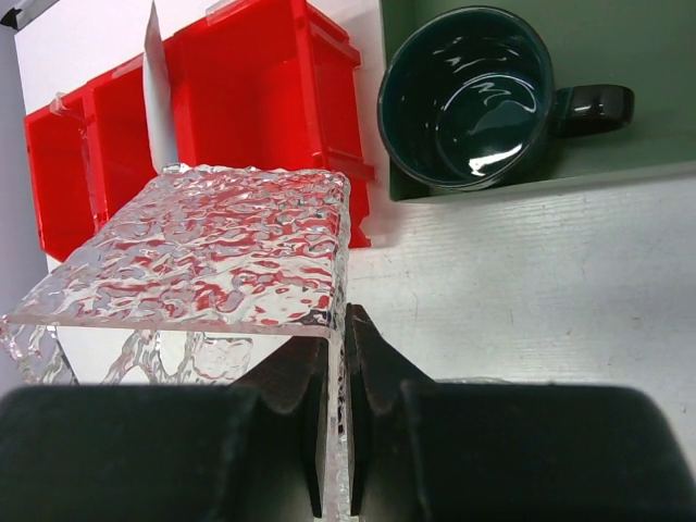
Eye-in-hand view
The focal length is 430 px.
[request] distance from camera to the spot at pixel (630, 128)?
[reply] Approximately 24.6 cm
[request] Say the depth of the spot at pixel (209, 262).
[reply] Approximately 11.3 cm
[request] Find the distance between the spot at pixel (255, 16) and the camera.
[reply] Approximately 29.5 cm
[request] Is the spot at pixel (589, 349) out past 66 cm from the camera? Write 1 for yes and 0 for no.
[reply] 0
